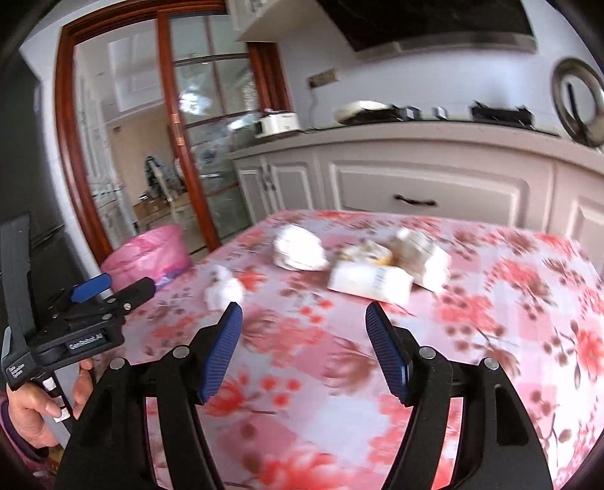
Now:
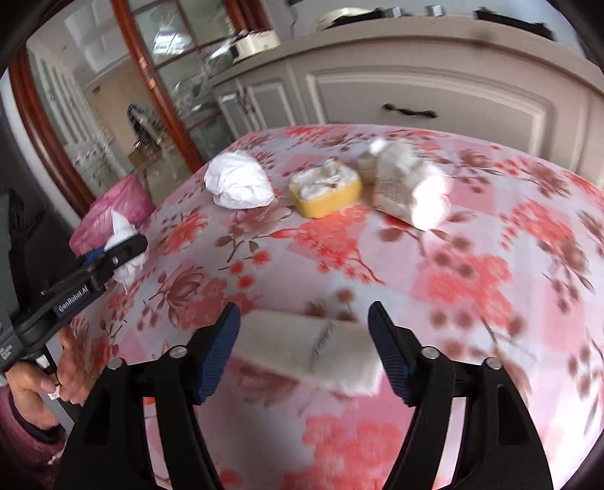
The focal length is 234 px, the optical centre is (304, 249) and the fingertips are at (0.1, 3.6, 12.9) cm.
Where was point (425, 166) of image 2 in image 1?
[433, 247]
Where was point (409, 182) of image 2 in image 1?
[422, 257]
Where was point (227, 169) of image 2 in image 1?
[294, 238]
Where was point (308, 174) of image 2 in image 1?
[355, 249]
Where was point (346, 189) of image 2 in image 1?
[385, 260]
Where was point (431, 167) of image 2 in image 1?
[437, 248]
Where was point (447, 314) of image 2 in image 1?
[454, 328]
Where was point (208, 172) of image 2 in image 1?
[279, 237]
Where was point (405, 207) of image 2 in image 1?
[422, 272]
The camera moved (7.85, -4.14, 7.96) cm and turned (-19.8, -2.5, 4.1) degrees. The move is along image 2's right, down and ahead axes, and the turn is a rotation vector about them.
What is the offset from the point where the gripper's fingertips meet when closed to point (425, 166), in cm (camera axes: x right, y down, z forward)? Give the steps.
Match in image 1: (433, 247)
Lens distortion: too large to triangulate
Depth ≈ 15.0 cm
Right of the camera ≈ 9.1 cm
Down from the camera ≈ -6.2 cm
Offset = (right, down, depth) - fingertips = (9.1, -6.2, 15.0) - (0.1, 3.6, 12.9) = (9.0, -9.8, 2.1) cm
Would closing now pinch that exact spot? no
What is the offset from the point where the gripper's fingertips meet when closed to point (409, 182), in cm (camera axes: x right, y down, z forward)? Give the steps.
Match in image 1: (422, 257)
Lens distortion: too large to triangulate
Depth ≈ 15.1 cm
Right of the camera ≈ 7.5 cm
Down from the camera ≈ -4.8 cm
Offset = (right, down, depth) - fingertips = (7.5, -4.8, 15.1) - (0.1, 3.6, 12.9) = (7.4, -8.4, 2.2) cm
Would closing now pinch that exact spot? no
